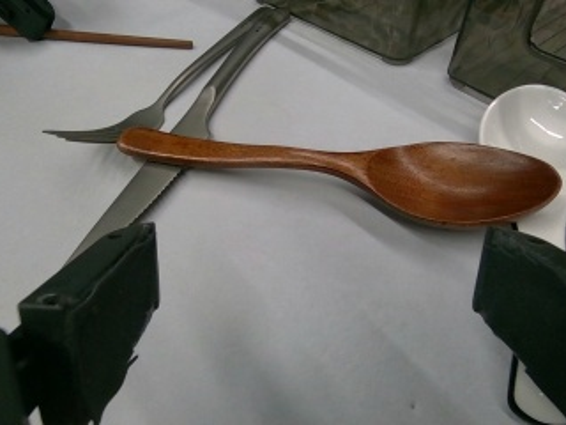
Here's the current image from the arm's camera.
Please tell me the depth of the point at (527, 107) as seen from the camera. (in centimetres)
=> 16.7 centimetres
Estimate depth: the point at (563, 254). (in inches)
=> 2.9 inches
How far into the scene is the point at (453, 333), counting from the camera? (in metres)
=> 0.126 metres
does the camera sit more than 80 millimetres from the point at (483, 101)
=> yes
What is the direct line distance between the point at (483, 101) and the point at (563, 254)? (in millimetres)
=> 149 millimetres
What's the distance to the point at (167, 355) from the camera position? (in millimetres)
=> 128 millimetres
